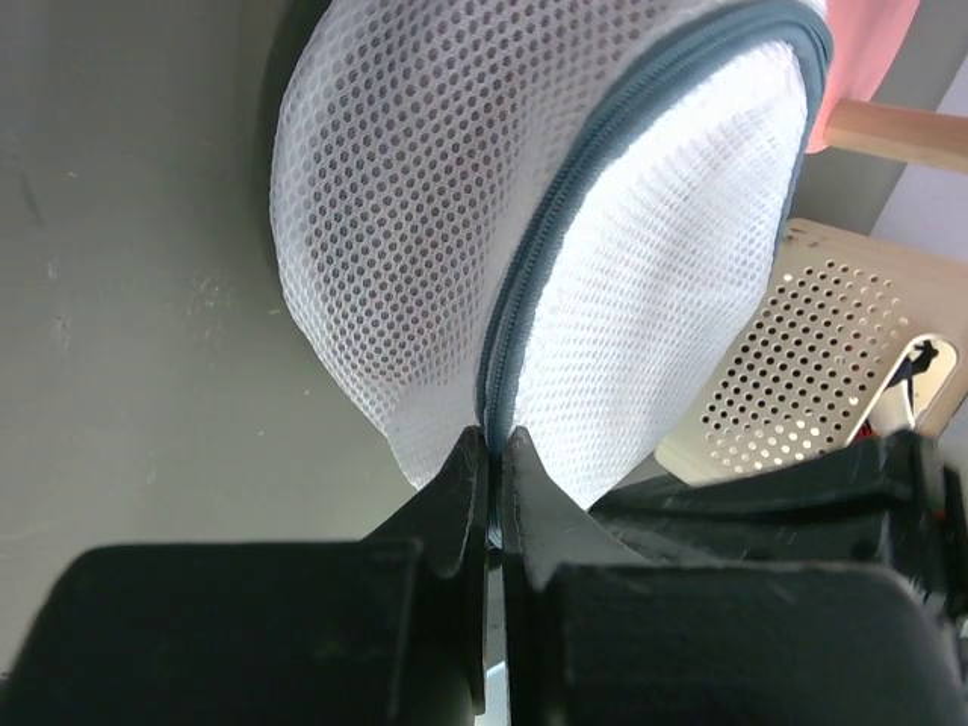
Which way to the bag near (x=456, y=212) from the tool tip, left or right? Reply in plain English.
The answer is left.
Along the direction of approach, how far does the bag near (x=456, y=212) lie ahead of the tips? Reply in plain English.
Roughly 42 millimetres.
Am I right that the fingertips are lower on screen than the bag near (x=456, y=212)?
Yes.
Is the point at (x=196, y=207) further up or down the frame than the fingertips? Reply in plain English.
The point at (x=196, y=207) is further up in the frame.
